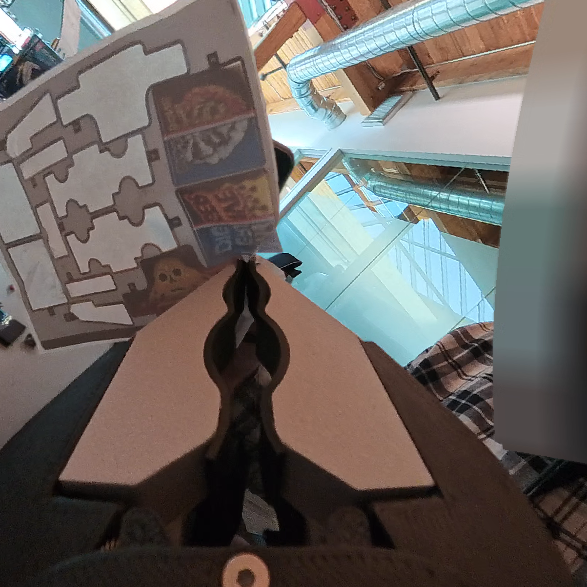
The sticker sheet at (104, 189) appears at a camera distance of 5 inches.
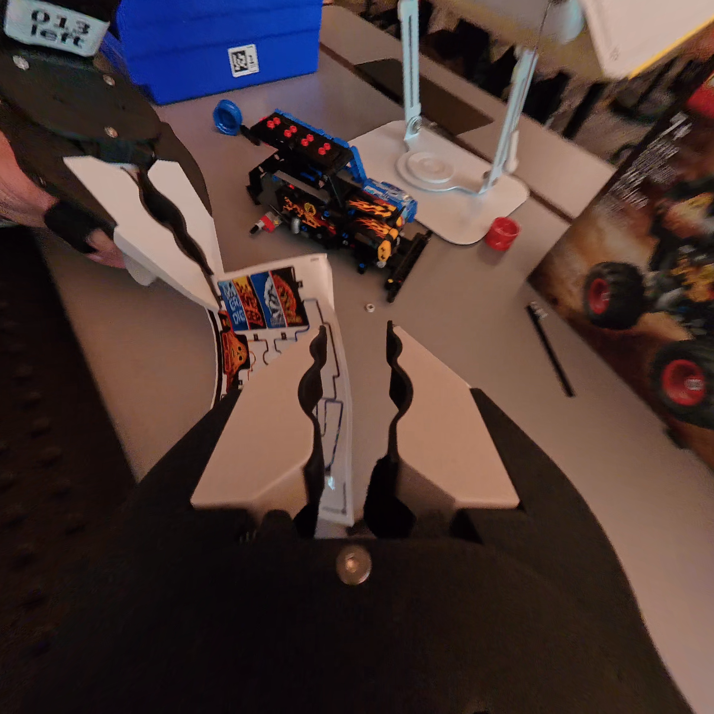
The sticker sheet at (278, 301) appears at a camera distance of 7 inches.
